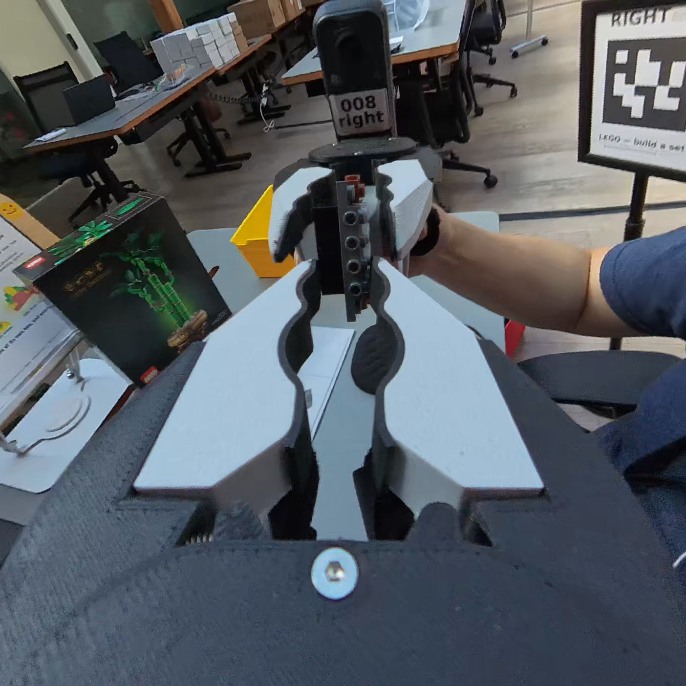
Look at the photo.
lens-to-surface at 45,16 distance: 391.3 centimeters.
lens-to-surface at 164,89 distance: 248.8 centimeters.
lens-to-surface at 480,298 distance: 39.5 centimeters.
lens-to-surface at 284,205 distance: 18.2 centimeters.
lens-to-surface at 490,677 distance: 4.6 centimeters.
